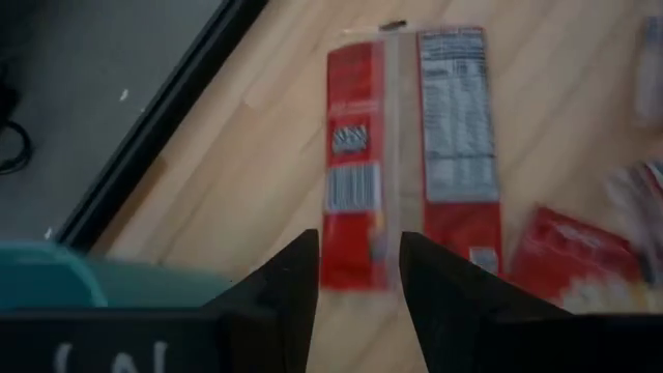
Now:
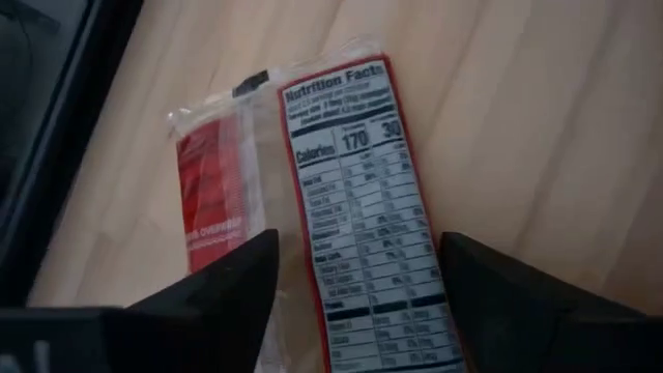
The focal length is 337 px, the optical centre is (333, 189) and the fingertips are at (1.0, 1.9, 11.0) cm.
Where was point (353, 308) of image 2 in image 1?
[444, 155]
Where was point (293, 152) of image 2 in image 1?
[421, 70]
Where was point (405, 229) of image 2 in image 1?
[480, 119]
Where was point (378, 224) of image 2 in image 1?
[466, 115]
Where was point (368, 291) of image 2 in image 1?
[453, 147]
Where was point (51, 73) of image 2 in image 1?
out of view
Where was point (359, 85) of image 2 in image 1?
[468, 41]
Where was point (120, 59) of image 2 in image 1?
out of view
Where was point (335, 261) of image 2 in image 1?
[437, 130]
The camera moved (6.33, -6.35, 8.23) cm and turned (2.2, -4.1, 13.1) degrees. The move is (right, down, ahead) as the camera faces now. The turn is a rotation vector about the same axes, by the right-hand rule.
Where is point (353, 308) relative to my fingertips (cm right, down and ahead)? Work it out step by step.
Match in image 1: (444, 155)
Lens distortion: small
Without the rotation = (444, 155) rotated by (-2.2, 4.1, -13.1) degrees = (461, 140)
Disparity in y = 140 - 308 = -168 px
Pixels from centre = 140 - 189 = -49 px
Depth = (focal length × move down - pixels from centre × move ahead) / disparity = (337 × (-6.35) - (-49) × 8.23) / (-168) = (-2139.95 - (-403.27)) / (-168) = -1736.68 / (-168) = 10.3 cm
Right of the camera = (x - centre x) × depth / focal length = (353 - 333) × 10.3 / 337 = 0.6 cm
Down from the camera = (y - centre y) × depth / focal length = (308 - 189) × 10.3 / 337 = 3.6 cm
From the fingertips = (right, down, depth) - fingertips = (0.6, 3.6, 10.3) - (1.0, 1.9, 11.0) = (-0.4, 1.7, -0.7) cm
If I closed now, would that point be between the fingertips? maybe
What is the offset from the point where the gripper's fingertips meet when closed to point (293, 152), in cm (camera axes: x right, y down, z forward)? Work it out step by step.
Match in image 1: (421, 70)
Lens distortion: small
Without the rotation = (421, 70) rotated by (-2.2, 4.1, -13.1) degrees = (417, 63)
Disparity in x = 417 - 293 = 124 px
Pixels from centre = 417 - 333 = 84 px
Depth = (focal length × move right - pixels from centre × move ahead) / disparity = (337 × 6.33 - 84 × 8.23) / 124 = (2133.21 - 691.32) / 124 = 1441.89 / 124 = 11.6 cm
Right of the camera = (x - centre x) × depth / focal length = (293 - 333) × 11.6 / 337 = -1.4 cm
Down from the camera = (y - centre y) × depth / focal length = (152 - 189) × 11.6 / 337 = -1.3 cm
From the fingertips = (right, down, depth) - fingertips = (-1.4, -1.3, 11.6) - (1.0, 1.9, 11.0) = (-2.4, -3.2, 0.6) cm
If I closed now, would that point be between the fingertips? no
